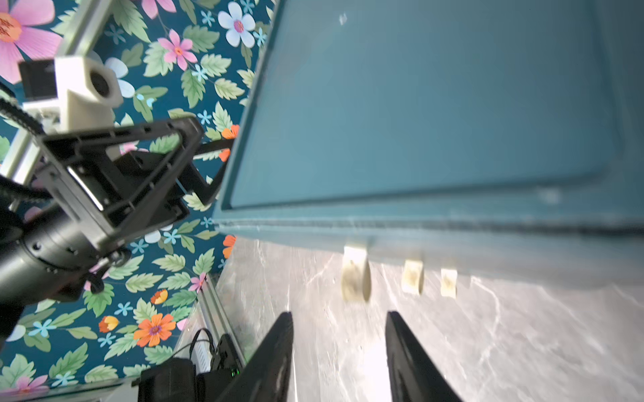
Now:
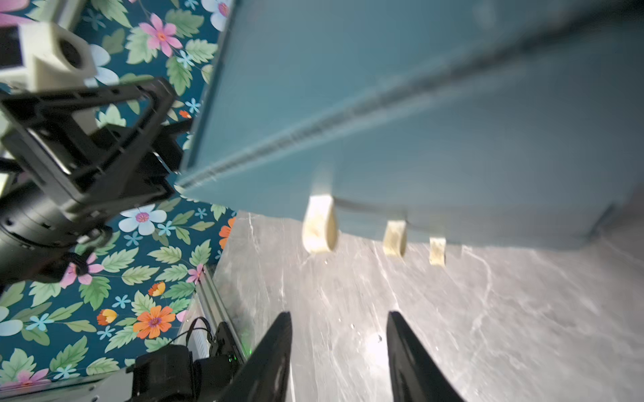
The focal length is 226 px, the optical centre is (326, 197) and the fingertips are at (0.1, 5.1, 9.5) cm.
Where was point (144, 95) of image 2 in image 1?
[173, 132]
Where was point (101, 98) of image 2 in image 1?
[133, 136]
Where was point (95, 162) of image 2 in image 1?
[127, 198]
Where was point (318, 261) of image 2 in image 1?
[325, 279]
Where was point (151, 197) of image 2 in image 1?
[170, 221]
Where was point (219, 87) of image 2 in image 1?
[254, 132]
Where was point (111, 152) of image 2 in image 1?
[142, 188]
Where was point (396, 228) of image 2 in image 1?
[415, 267]
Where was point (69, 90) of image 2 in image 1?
[106, 130]
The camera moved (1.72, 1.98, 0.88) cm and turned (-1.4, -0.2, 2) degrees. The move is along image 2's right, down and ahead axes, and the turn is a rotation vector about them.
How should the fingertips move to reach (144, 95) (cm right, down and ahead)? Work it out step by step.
In image 1: (173, 132)
Lens distortion: small
Without the rotation = (173, 132) rotated by (1.4, 0.2, -2) degrees = (171, 132)
Disparity in y = 132 - 95 = 37 px
Pixels from centre = 132 - 197 = -65 px
Depth = (focal length * move down - pixels from centre * move ahead) / disparity = (226 * 1.98 - (-65) * 0.88) / 37 = (447.48 - (-57.2)) / 37 = 504.68 / 37 = 13.6 cm
Right of the camera ≈ -11.1 cm
Down from the camera ≈ -5.8 cm
Offset = (right, down, depth) - fingertips = (-11.1, -5.8, 13.6) - (0.1, 5.1, 9.5) = (-11.2, -10.9, 4.1) cm
Is that point where the fingertips would close? no
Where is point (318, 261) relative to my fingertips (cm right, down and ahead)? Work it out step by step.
In image 1: (325, 279)
Lens distortion: small, but non-square pixels can throw off triangulation
Depth by eye ≈ 35.5 cm
Right of the camera ≈ -1.3 cm
Down from the camera ≈ 9.3 cm
Offset = (right, down, depth) - fingertips = (-1.3, 9.3, 35.5) - (0.1, 5.1, 9.5) = (-1.4, 4.2, 26.0) cm
Is that point where the fingertips would close? no
